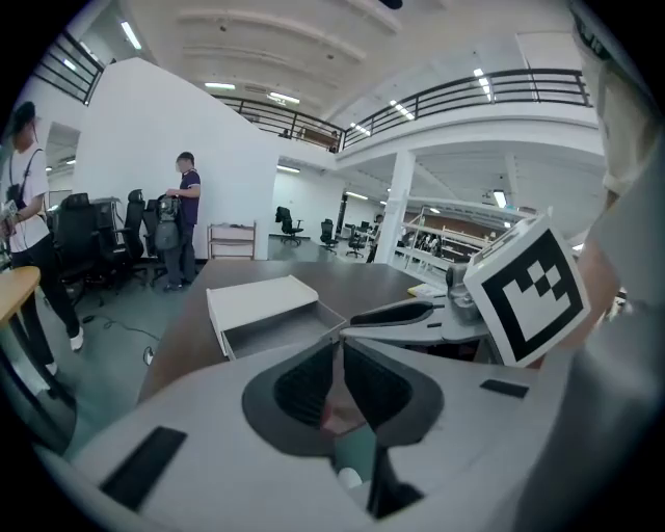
- the point at (321, 239) depth value (mm): 5476
- the point at (408, 293) depth value (mm): 748
- distance camera to the point at (215, 355) (mm): 242
